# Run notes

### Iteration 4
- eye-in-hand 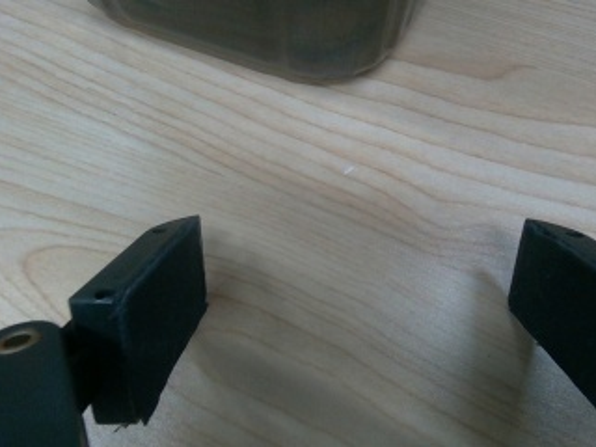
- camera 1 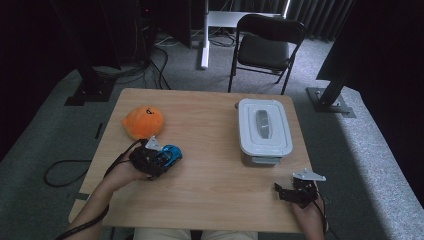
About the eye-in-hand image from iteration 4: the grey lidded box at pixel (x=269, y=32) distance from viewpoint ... 13 cm

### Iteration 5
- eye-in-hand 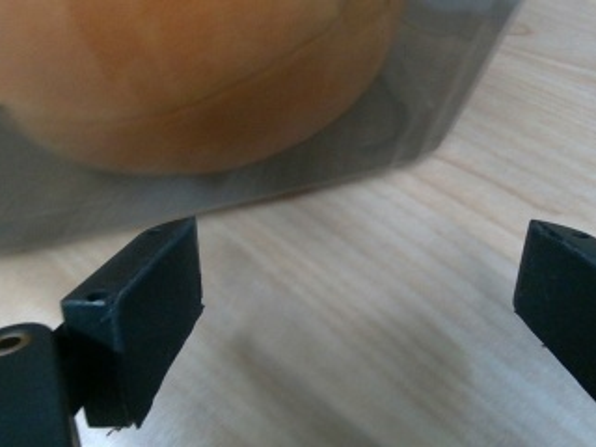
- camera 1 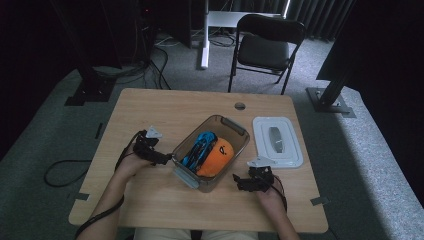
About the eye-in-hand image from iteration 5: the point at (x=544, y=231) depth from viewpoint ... 8 cm
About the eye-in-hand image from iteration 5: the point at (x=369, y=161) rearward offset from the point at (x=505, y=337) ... 3 cm
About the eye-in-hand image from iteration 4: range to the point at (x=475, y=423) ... 9 cm
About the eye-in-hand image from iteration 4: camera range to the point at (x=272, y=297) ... 10 cm
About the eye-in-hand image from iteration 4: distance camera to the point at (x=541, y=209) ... 11 cm
